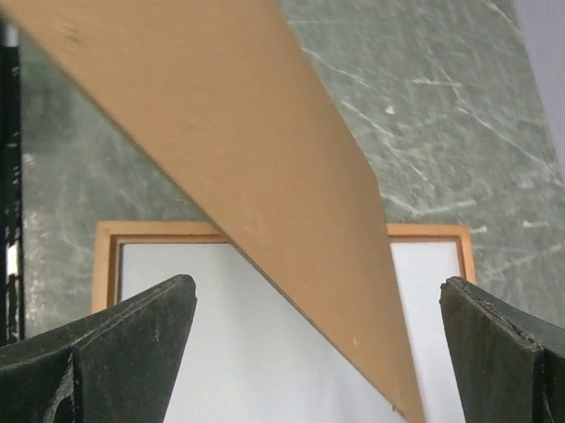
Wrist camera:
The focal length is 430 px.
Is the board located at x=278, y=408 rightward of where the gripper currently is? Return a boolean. False
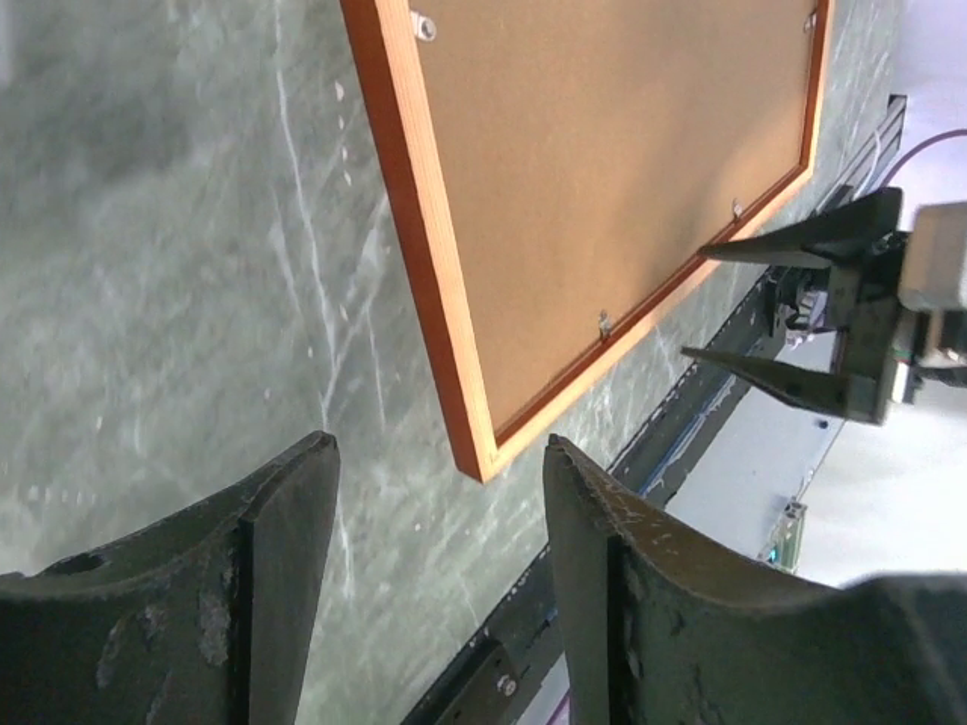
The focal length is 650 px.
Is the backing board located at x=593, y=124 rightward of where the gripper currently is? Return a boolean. True
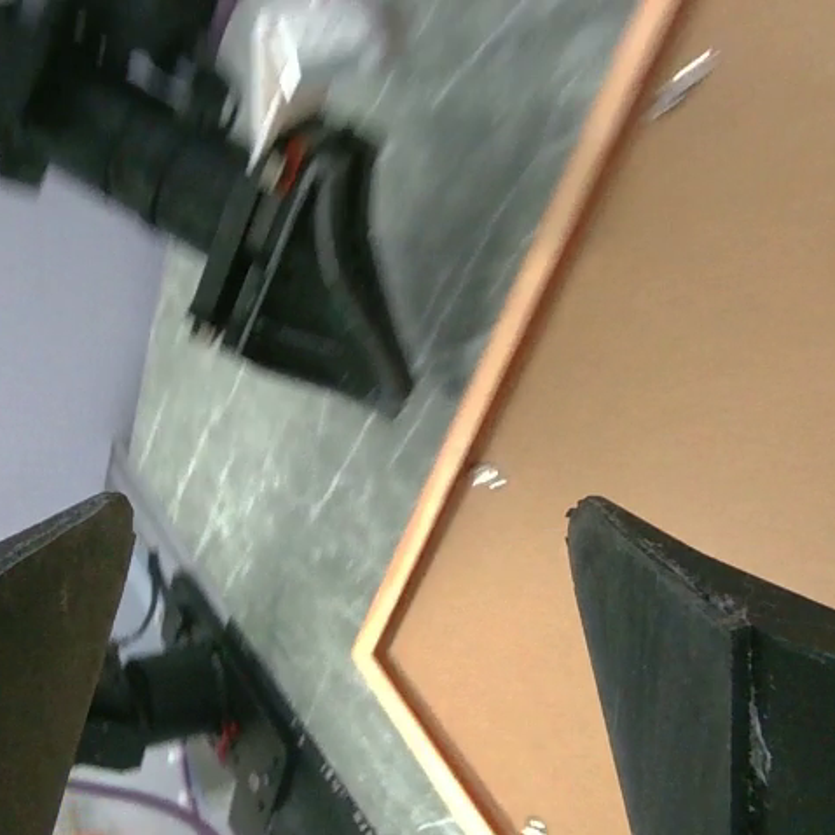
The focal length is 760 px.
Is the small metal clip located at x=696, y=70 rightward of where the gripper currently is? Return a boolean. True
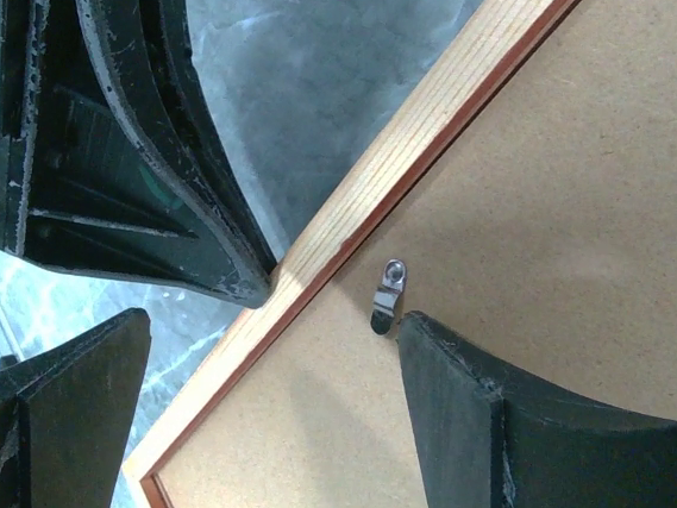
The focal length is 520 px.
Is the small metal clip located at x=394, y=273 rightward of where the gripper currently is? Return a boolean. True
